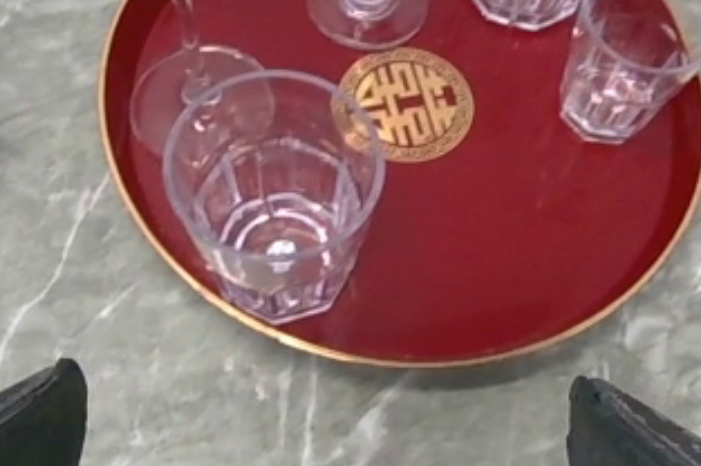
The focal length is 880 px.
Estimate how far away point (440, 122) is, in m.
0.45
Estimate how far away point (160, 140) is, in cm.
43.3
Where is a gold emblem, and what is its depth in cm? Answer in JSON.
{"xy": [410, 90], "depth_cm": 45.7}
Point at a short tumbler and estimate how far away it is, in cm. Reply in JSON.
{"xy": [276, 157], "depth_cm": 39.5}
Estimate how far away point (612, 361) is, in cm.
40.8
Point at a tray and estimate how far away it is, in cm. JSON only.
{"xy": [513, 231], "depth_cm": 42.8}
